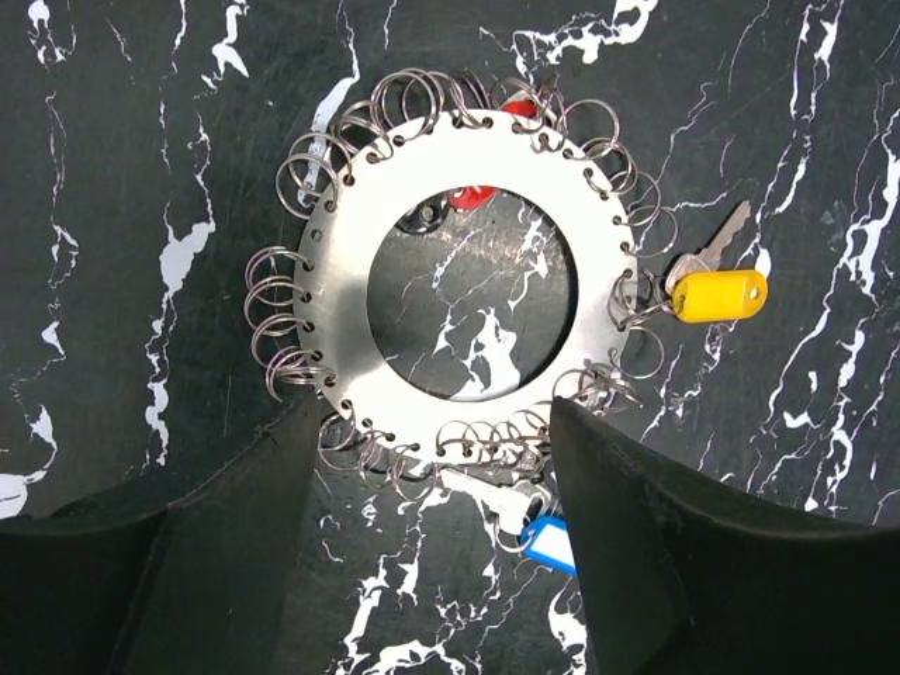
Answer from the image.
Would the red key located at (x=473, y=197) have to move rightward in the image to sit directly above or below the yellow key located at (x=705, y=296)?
yes
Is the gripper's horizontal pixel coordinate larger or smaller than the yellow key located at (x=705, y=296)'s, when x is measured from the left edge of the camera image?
smaller
